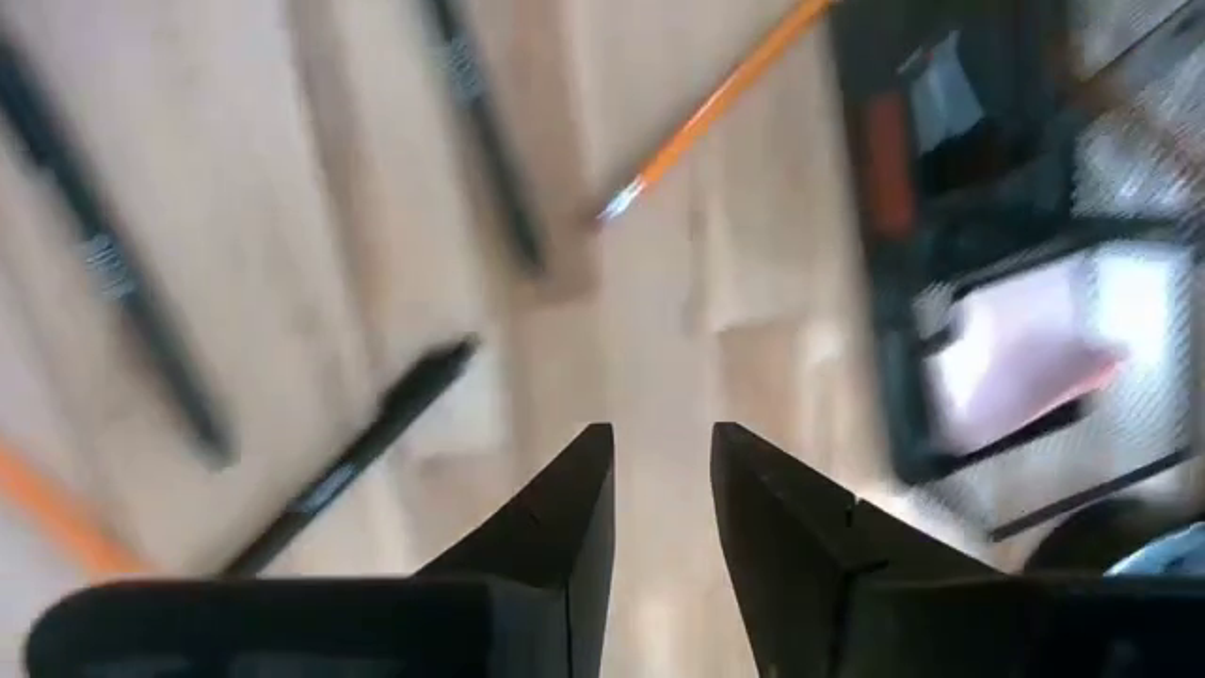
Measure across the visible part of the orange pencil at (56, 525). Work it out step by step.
True size ~ 1.6 cm
Edge pixels: (46, 538), (77, 502)
Size in the image = sqrt((77 - 46)**2 + (538 - 502)**2) = 48 px
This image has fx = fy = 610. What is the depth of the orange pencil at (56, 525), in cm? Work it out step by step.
Distance = focal length * true size / size in the image = 610 * 1.6 / 48 = 20.3 cm
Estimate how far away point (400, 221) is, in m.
0.20
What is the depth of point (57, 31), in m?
0.17
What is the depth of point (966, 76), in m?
0.21
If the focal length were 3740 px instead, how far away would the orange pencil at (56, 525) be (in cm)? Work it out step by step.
Distance = focal length * true size / size in the image = 3740 * 1.6 / 48 = 124.7 cm
